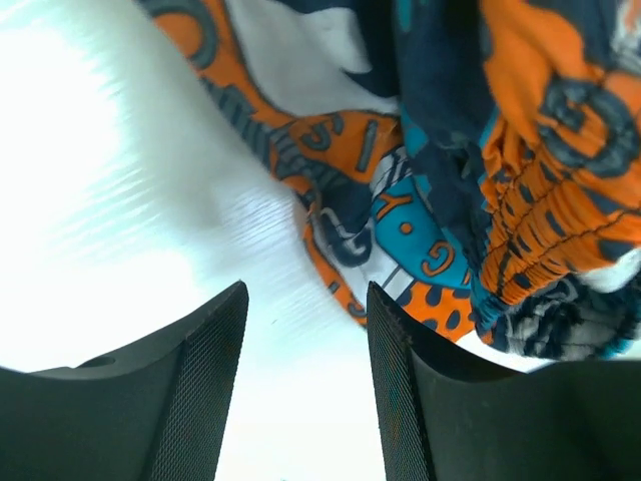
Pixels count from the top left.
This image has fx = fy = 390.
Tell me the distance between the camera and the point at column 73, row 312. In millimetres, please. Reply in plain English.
It's 170 millimetres away.
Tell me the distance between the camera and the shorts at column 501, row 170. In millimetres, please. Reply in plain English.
It's 100 millimetres away.
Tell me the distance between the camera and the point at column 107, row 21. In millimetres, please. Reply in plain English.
It's 126 millimetres away.
